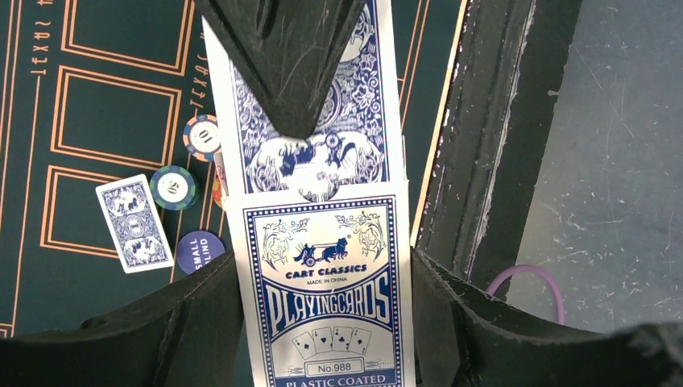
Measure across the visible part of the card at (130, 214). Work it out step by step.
Actual size ≈ 8.7 cm
Opposite edges: (119, 180), (149, 269)
Size in pixels = sqrt((149 - 119)^2 + (269 - 180)^2) = 94 px
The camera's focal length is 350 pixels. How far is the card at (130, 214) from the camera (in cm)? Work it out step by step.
Distance from the camera = focal length * actual size / size in pixels = 350 * 8.7 / 94 = 32.4 cm
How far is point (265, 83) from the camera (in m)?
0.10
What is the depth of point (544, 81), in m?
0.35
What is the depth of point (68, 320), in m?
0.34
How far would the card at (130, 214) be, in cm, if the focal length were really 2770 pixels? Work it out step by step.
Distance from the camera = focal length * actual size / size in pixels = 2770 * 8.7 / 94 = 256.4 cm
